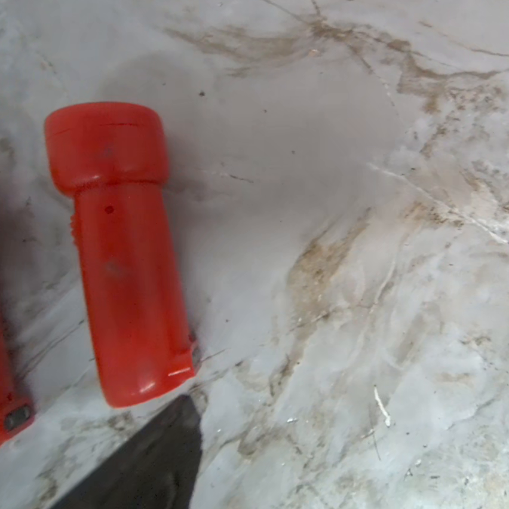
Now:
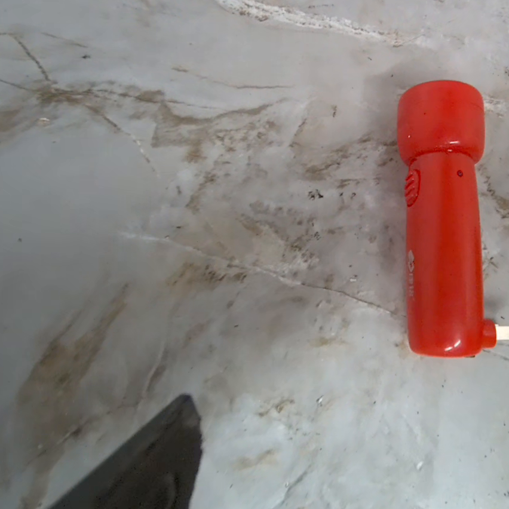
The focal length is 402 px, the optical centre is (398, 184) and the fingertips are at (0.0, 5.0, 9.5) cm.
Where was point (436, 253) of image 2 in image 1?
out of view
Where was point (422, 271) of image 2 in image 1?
out of view
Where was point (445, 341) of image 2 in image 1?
out of view
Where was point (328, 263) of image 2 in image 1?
out of view
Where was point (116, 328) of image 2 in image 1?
[359, 242]
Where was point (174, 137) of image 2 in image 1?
[415, 86]
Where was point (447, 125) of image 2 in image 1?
out of view
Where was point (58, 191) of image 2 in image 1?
[323, 116]
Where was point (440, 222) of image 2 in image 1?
out of view
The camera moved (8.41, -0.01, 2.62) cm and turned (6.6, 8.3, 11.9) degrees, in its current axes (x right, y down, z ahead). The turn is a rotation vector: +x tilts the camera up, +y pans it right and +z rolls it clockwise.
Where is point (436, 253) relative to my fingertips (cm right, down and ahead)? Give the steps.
In image 1: out of view, so can't triangulate
Estimated depth ≈ 18.2 cm
Right of the camera ≈ 1.7 cm
Down from the camera ≈ 2.9 cm
From the fingertips = (right, down, depth) - fingertips = (1.7, 2.9, 18.2) - (0.0, 5.0, 9.5) = (1.7, -2.1, 8.7) cm
Between the fingers? no
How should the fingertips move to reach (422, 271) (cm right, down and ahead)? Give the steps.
In image 1: out of view, so can't triangulate
Estimated depth ≈ 18.2 cm
Right of the camera ≈ 1.1 cm
Down from the camera ≈ 3.7 cm
From the fingertips = (right, down, depth) - fingertips = (1.1, 3.7, 18.2) - (0.0, 5.0, 9.5) = (1.1, -1.3, 8.7) cm
Between the fingers? no
